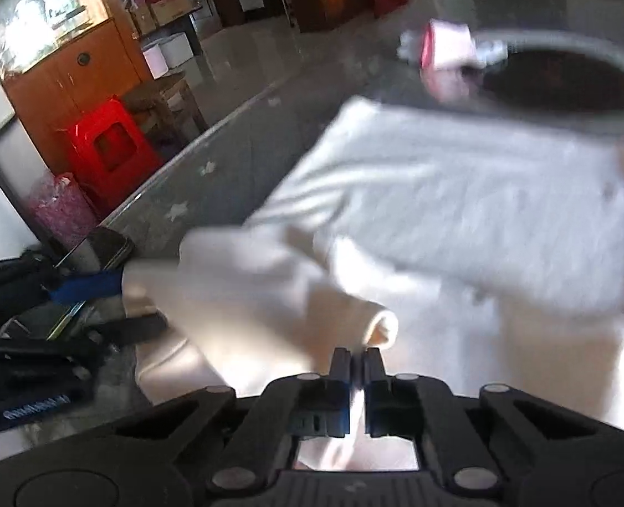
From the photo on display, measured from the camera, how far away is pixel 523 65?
1.377ft

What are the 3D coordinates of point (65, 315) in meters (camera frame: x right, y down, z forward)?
(-0.210, 0.051, 0.302)

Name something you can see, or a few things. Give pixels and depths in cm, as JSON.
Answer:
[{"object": "cream garment", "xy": [466, 208], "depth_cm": 25.8}, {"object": "red stool", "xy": [106, 152], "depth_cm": 163.7}]

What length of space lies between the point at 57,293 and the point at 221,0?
4.888 meters

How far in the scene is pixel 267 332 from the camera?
0.589 ft

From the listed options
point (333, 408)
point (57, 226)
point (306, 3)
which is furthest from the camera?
point (306, 3)

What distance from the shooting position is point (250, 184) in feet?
1.185

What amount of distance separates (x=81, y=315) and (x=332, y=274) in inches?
8.82

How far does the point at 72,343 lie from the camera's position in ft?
0.586

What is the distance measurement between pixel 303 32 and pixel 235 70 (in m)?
0.786

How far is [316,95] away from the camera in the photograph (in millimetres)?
470

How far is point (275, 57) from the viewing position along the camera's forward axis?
292.6cm

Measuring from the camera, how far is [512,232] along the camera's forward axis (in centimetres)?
23.3

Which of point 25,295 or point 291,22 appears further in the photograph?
point 291,22

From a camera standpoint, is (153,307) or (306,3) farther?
(306,3)

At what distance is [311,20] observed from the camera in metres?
3.108

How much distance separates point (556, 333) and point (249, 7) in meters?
4.901

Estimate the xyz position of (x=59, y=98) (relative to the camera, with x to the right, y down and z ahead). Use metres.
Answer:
(-1.233, -0.732, 1.606)
